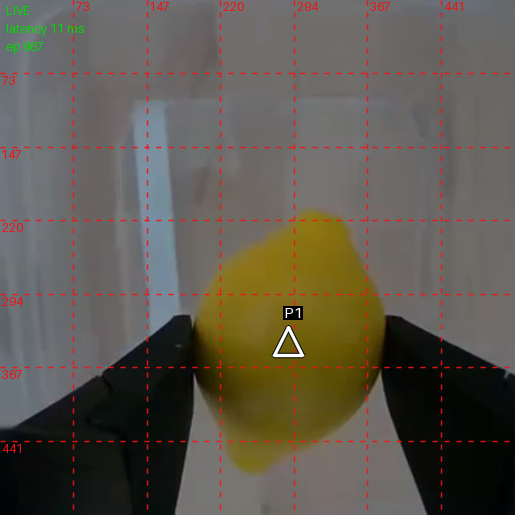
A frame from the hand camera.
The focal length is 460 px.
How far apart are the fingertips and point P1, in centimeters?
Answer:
2.1 cm
